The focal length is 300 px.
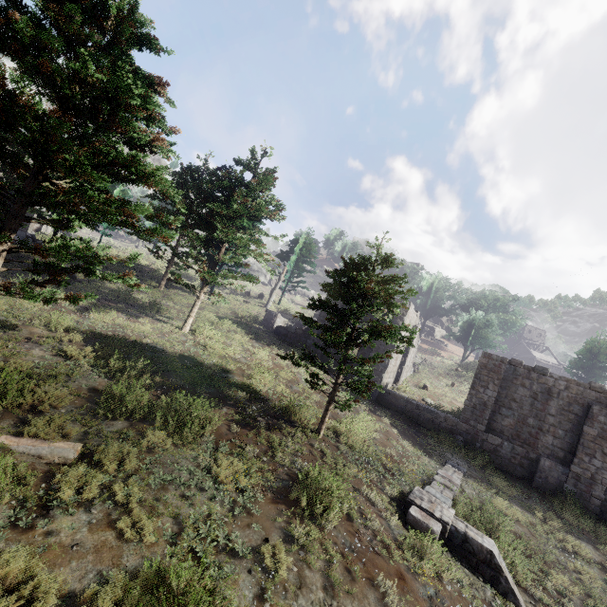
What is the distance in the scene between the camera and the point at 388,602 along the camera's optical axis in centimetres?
607

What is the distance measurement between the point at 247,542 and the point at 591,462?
55.9ft

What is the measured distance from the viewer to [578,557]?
11.0m

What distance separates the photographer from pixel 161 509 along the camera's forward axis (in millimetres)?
6219

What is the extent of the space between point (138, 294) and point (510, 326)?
57.4 m

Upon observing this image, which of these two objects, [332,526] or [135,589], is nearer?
[135,589]

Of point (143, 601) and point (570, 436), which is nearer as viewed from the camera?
point (143, 601)

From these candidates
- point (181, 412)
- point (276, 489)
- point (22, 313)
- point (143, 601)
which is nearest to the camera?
point (143, 601)

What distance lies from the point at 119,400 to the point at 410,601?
8543mm

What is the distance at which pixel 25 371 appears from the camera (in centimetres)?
852

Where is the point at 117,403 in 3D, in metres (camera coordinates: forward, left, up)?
(8.61, 5.29, -2.84)

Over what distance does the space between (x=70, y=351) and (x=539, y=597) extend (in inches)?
632

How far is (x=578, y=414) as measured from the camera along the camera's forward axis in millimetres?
15266

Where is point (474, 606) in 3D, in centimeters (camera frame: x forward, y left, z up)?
(715, -403, -714)

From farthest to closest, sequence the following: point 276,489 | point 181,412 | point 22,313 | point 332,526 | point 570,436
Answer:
1. point 570,436
2. point 22,313
3. point 181,412
4. point 276,489
5. point 332,526

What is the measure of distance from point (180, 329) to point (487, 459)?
718 inches

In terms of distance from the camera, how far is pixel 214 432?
31.0 feet

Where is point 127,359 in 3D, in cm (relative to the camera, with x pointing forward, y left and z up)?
(1057, 613, -197)

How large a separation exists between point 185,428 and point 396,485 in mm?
7713

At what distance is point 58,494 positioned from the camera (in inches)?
212

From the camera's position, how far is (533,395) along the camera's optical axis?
53.7ft

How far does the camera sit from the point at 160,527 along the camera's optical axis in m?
5.87
